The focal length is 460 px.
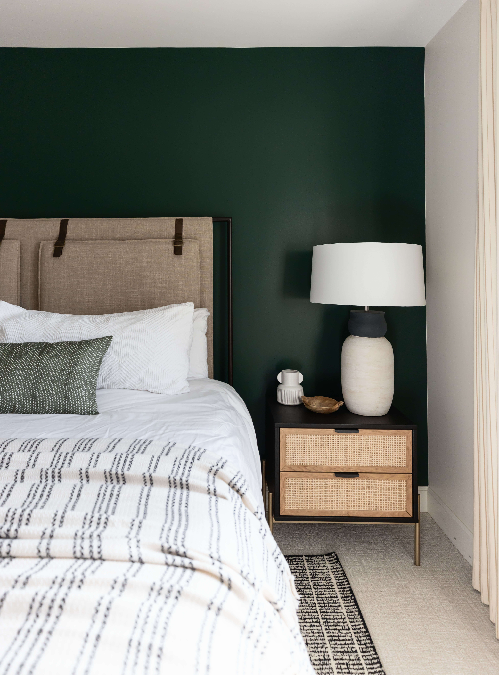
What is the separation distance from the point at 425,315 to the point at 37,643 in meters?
2.56

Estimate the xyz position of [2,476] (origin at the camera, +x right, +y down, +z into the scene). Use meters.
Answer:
(-0.59, 0.33, 1.12)

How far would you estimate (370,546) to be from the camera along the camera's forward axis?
233 cm

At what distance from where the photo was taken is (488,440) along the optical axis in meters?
1.77

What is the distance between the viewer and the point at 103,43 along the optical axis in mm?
2619

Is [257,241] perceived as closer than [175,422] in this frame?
No

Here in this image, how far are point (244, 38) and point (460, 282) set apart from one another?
1768 mm

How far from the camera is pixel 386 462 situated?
2.22 m

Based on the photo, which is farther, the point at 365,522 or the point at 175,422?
the point at 365,522

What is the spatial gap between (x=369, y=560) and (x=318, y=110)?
2.42 m

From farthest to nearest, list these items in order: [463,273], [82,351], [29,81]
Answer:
[29,81], [463,273], [82,351]

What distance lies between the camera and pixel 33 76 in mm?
2682

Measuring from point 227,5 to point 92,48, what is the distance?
2.96 ft

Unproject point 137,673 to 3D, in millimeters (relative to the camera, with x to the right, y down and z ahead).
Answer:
(-150, 449, 620)

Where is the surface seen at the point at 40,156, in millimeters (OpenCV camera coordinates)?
(-1223, -1059, 2721)

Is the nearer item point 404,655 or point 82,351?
point 404,655

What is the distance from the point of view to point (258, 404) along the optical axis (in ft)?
9.12

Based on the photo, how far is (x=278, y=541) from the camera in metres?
2.39

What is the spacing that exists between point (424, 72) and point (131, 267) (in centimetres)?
202

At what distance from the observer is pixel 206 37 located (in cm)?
255

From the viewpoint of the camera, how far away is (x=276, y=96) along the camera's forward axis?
269cm

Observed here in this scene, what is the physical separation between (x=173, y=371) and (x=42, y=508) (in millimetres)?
1157

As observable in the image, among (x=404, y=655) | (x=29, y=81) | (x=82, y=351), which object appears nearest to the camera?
(x=404, y=655)
